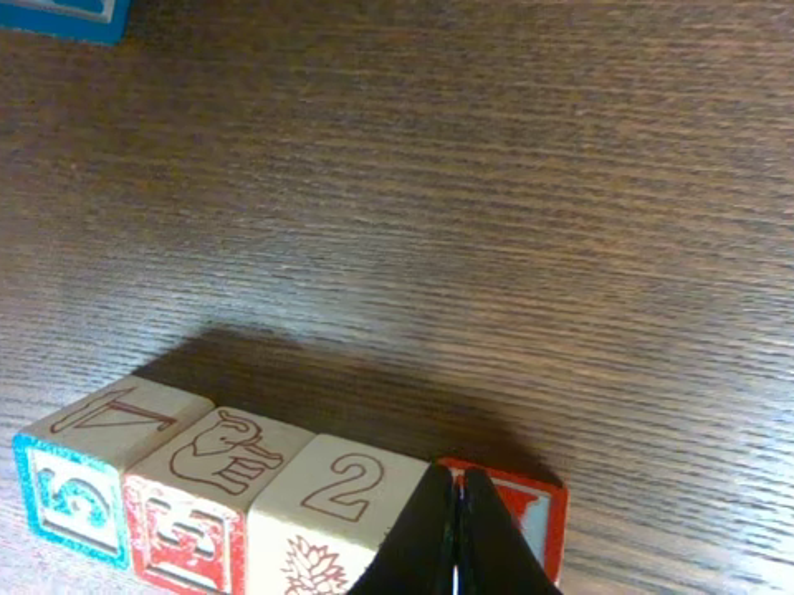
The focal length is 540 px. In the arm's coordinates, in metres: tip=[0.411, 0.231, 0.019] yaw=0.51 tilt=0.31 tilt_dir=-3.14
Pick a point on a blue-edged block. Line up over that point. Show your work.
Blue-edged block: pixel (71, 486)
Spot straight below the gripper: (484, 423)
Offset right in the picture ≈ -0.086 m
Offset up in the picture ≈ -0.014 m
Picture right, in the arm's axes = (cos(yaw), sin(yaw)) = (cos(0.51), sin(0.51)) = (0.873, 0.488)
Picture up, in the arm's axes = (-sin(yaw), cos(yaw)) = (-0.488, 0.873)
Move = offset right × picture right + offset up × picture up = -0.086 × (0.873, 0.488) + (-0.014) × (-0.488, 0.873) = (-0.068, -0.054) m
Goal = tip + move = (0.411, 0.231) + (-0.068, -0.054) = (0.343, 0.177) m
Distance to move = √((-0.068)² + (-0.054)²) = 0.087 m
Lined up already (within 0.02 m)? 0.087 ≥ 0.02, so no
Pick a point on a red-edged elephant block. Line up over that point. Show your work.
Red-edged elephant block: pixel (200, 495)
Spot straight below the gripper: (484, 423)
Offset right in the picture ≈ -0.052 m
Offset up in the picture ≈ -0.009 m
Picture right, in the arm's axes = (cos(yaw), sin(yaw)) = (cos(0.51), sin(0.51)) = (0.873, 0.488)
Picture up, in the arm's axes = (-sin(yaw), cos(yaw)) = (-0.488, 0.873)
Move = offset right × picture right + offset up × picture up = -0.052 × (0.873, 0.488) + (-0.009) × (-0.488, 0.873) = (-0.041, -0.033) m
Goal = tip + move = (0.411, 0.231) + (-0.041, -0.033) = (0.370, 0.198) m
Distance to move = √((-0.041)² + (-0.033)²) = 0.053 m
Lined up already (within 0.02 m)? 0.053 ≥ 0.02, so no
